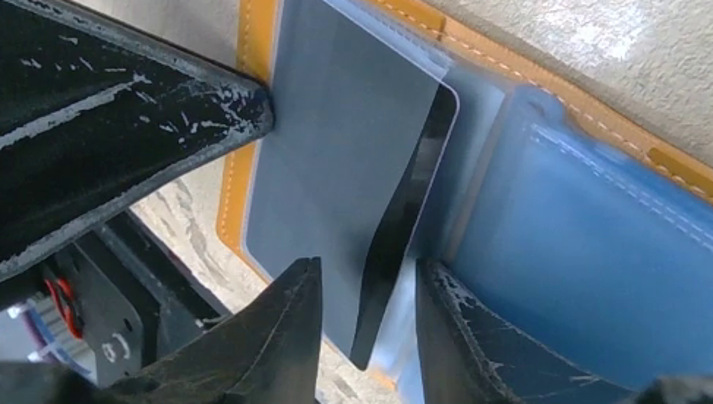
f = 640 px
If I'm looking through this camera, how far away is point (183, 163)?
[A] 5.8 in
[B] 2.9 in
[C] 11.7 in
[A] 5.8 in
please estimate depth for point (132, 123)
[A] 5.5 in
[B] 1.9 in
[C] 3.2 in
[A] 5.5 in
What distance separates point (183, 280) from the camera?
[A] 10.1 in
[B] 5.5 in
[A] 10.1 in
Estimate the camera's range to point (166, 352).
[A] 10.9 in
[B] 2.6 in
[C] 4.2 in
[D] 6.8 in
[A] 10.9 in
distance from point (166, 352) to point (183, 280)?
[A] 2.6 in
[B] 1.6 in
[B] 1.6 in
